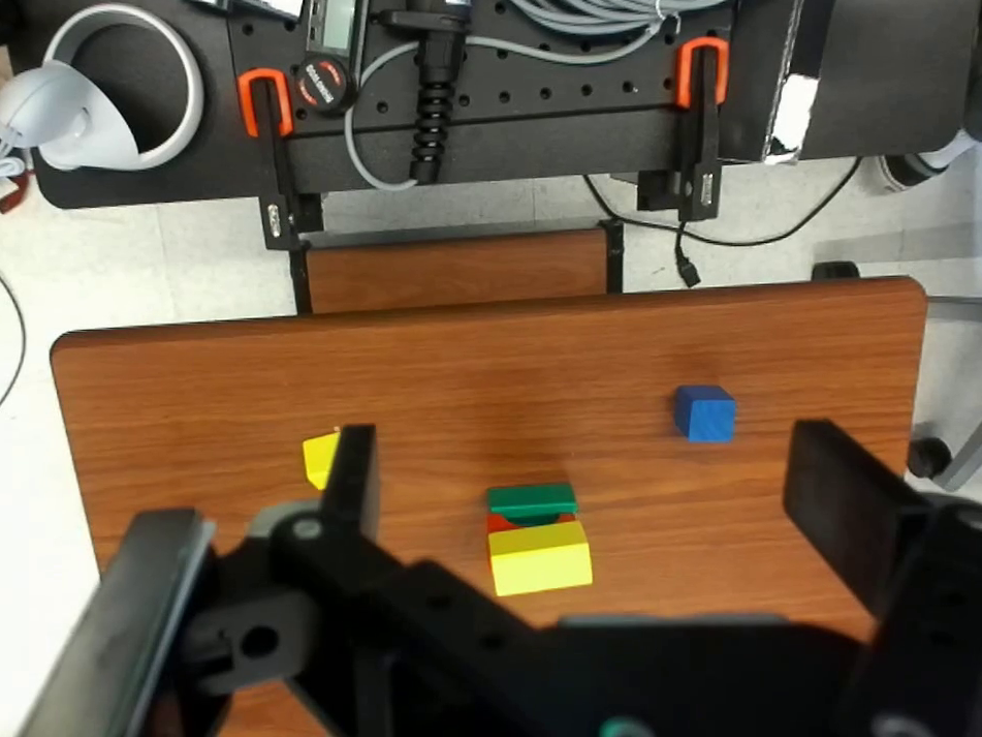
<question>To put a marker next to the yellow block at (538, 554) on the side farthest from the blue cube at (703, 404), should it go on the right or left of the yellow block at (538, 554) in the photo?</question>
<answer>Left.</answer>
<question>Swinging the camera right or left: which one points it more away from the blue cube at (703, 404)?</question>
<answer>Left.</answer>
